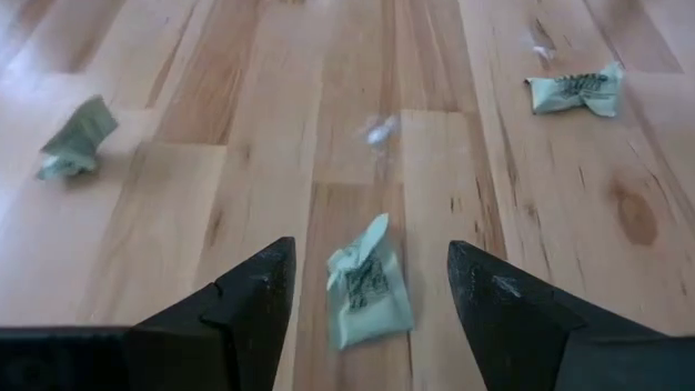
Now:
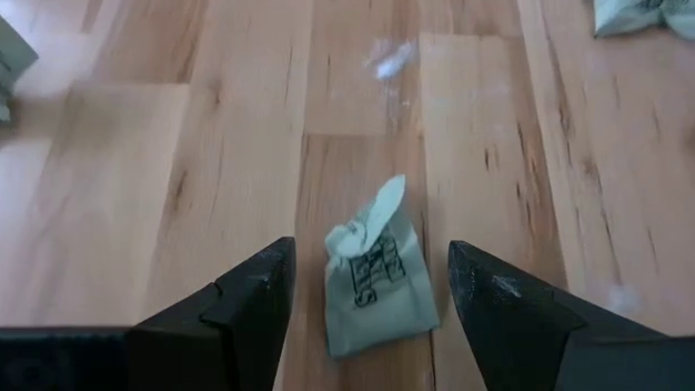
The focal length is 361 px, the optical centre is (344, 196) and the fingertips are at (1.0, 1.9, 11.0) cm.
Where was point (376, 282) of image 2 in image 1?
[365, 292]
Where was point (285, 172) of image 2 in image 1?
[298, 211]
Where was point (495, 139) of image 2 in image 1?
[458, 188]
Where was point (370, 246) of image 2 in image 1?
[361, 264]
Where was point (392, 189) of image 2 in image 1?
[378, 223]
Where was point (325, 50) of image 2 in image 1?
[329, 123]
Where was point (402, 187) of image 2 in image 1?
[386, 221]
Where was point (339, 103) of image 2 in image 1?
[339, 161]
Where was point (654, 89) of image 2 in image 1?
[579, 152]
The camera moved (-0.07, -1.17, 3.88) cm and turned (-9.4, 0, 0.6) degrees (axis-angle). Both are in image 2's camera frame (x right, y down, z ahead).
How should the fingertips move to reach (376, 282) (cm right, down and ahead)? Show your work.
Same point in image 1: (365, 292)
Lens distortion: small
With the camera's turn undone = (365, 292) rotated by (9.4, 0, -0.6) degrees = (365, 230)
Parallax in y = 230 - 282 = -52 px
Pixels from centre = 230 - 196 = 34 px
Depth = (focal length * move down - pixels from centre * move ahead) / parallax = (361 * (-1.17) - 34 * 3.88) / (-52) = (-422.37 - 131.92) / (-52) = -554.29 / (-52) = 10.7 cm
Right of the camera = (x - centre x) * depth / focal length = (376 - 344) * 10.7 / 361 = 0.9 cm
Down from the camera = (y - centre y) * depth / focal length = (282 - 196) * 10.7 / 361 = 2.5 cm
Offset = (right, down, depth) - fingertips = (0.9, 2.5, 10.7) - (1.0, 1.9, 11.0) = (-0.1, 0.6, -0.3) cm
If I closed now, would that point be between the fingertips? yes
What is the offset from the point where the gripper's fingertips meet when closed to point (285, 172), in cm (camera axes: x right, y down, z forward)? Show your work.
Same point in image 1: (298, 211)
Lens distortion: small
With the camera's turn undone = (298, 211) rotated by (9.4, 0, -0.6) degrees = (298, 152)
Parallax in y = 152 - 172 = -20 px
Pixels from centre = 152 - 196 = -44 px
Depth = (focal length * move down - pixels from centre * move ahead) / parallax = (361 * (-1.17) - (-44) * 3.88) / (-20) = (-422.37 - (-170.72)) / (-20) = -251.65 / (-20) = 12.6 cm
Right of the camera = (x - centre x) * depth / focal length = (285 - 344) * 12.6 / 361 = -2.1 cm
Down from the camera = (y - centre y) * depth / focal length = (172 - 196) * 12.6 / 361 = -0.8 cm
Offset = (right, down, depth) - fingertips = (-2.1, -0.8, 12.6) - (1.0, 1.9, 11.0) = (-3.1, -2.7, 1.6) cm
If I closed now, would that point be between the fingertips? no
